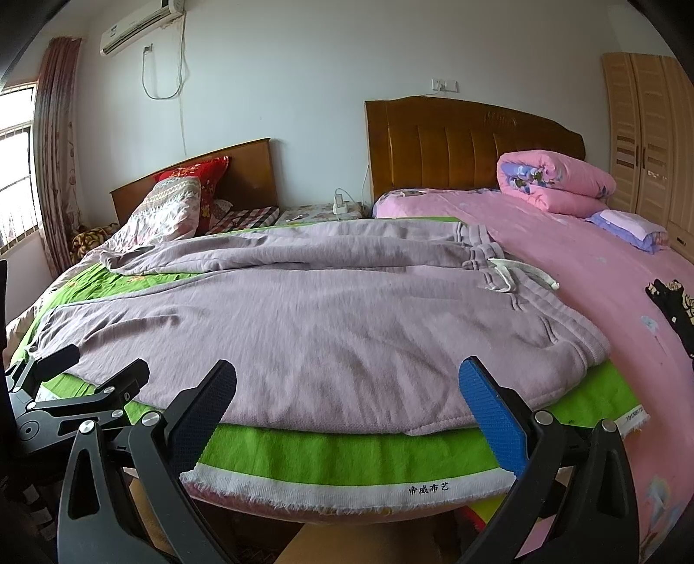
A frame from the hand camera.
Do you think the rolled pink quilt at (x=555, y=182) or the spot at pixel (x=475, y=441) is closer to the camera? Answer in a sentence.
Answer: The nearer to the camera, of the rolled pink quilt at (x=555, y=182) and the spot at pixel (x=475, y=441), is the spot at pixel (x=475, y=441).
Is the camera more than 20 inches away from the spot at pixel (x=302, y=254)? Write 1 for yes and 0 for no.
Answer: 0
Tell me if the spot at pixel (x=233, y=308) is beyond 19 inches from the camera. Write 1 for yes and 0 for no.
Answer: 0
what is distance of the spot at pixel (x=371, y=211) to the camera
Answer in a sentence.
Answer: The estimated depth of the spot at pixel (x=371, y=211) from the camera is 64.7 inches.
